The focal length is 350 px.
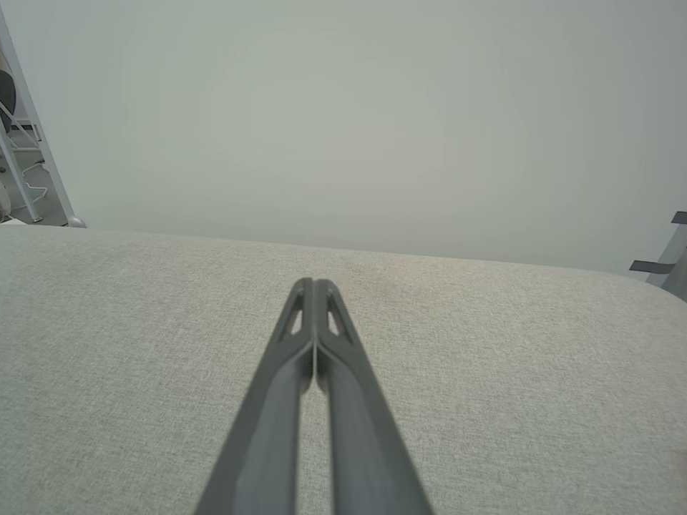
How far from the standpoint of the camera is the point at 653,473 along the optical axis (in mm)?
226

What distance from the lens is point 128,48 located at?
0.51 metres

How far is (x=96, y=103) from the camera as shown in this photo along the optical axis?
22.26 inches

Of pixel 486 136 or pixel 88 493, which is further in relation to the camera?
pixel 486 136

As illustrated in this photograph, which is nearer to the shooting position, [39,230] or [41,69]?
[39,230]

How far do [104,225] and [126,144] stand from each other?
0.21m

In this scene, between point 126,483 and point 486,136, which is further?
point 486,136

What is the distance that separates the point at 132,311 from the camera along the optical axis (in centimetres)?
29.7

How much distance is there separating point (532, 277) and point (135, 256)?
1.458ft

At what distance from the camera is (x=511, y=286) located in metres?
0.39

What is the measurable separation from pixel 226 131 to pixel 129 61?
0.623 ft

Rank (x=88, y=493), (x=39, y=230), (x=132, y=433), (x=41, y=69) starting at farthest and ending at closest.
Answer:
(x=41, y=69), (x=39, y=230), (x=132, y=433), (x=88, y=493)

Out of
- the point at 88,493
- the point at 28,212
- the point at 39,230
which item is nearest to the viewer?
the point at 88,493

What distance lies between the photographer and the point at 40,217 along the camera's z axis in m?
1.17

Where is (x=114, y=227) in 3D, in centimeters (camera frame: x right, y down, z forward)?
(-49.5, -6.4, 70.7)

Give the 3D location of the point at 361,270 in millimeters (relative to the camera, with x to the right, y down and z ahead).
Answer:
(18, 14, 383)

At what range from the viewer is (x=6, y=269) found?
0.34 m

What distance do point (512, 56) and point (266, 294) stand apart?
42.5cm

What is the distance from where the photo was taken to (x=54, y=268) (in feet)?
1.14

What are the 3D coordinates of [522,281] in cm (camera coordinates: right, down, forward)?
(18.9, 2.6, 39.9)

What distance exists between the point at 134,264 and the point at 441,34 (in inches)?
18.45

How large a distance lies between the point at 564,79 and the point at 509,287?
0.29 meters

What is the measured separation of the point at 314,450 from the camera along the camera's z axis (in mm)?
210
